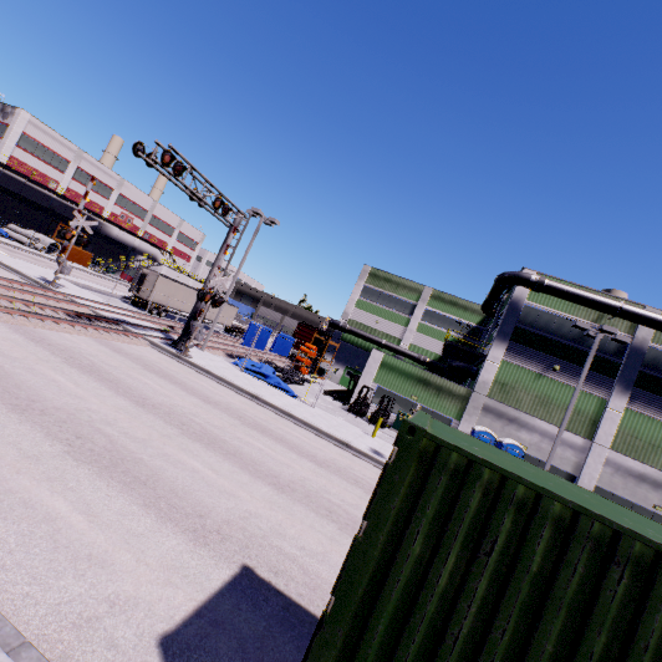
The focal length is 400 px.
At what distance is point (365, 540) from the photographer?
10.5ft

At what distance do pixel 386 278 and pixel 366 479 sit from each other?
36896 millimetres

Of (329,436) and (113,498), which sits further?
(329,436)

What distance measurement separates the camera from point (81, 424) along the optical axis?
8952 mm

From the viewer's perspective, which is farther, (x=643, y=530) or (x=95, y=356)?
(x=95, y=356)

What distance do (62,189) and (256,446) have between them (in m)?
54.6

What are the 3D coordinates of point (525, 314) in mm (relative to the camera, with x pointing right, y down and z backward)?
(14358, -1294, -30168)

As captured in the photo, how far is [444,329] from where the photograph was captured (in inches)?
1845

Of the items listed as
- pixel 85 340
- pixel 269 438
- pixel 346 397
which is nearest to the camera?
pixel 269 438

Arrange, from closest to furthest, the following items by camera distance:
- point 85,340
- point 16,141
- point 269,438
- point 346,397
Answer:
point 269,438, point 85,340, point 346,397, point 16,141

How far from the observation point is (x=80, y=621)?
4459 mm

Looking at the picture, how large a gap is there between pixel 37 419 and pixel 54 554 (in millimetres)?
4197

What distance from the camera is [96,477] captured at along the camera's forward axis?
7254mm

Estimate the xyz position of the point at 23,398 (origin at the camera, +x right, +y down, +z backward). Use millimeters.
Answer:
(-7065, 1545, -8885)

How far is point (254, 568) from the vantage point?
6.83m

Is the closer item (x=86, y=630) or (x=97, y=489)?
(x=86, y=630)

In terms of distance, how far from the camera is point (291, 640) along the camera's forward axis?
5.67 meters

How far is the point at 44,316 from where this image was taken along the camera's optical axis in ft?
52.6

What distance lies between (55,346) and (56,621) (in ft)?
39.1

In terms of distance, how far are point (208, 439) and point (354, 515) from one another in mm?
4621

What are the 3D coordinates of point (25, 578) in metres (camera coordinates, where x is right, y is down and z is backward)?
(-3.60, 2.89, -4.65)

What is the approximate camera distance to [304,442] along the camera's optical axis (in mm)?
16151

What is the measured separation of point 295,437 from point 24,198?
2118 inches
